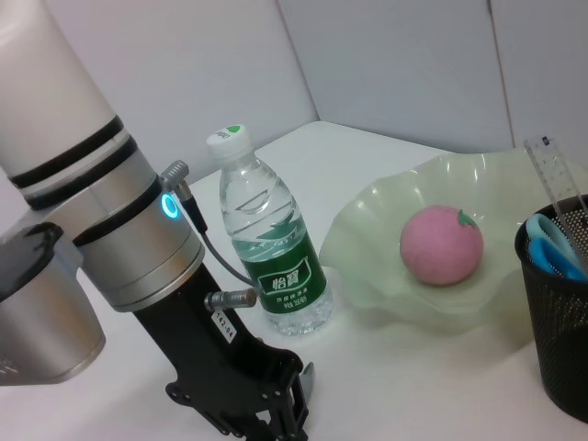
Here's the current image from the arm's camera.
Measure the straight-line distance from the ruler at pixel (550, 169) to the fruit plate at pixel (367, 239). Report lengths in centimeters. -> 20.4 centimeters
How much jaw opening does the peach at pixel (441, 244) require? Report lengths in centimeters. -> 6.3 centimeters
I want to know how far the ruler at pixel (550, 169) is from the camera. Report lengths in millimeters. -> 310 millimeters
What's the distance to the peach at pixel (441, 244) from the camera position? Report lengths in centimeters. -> 42.4 centimeters
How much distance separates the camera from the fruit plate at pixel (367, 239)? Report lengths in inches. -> 19.4 inches
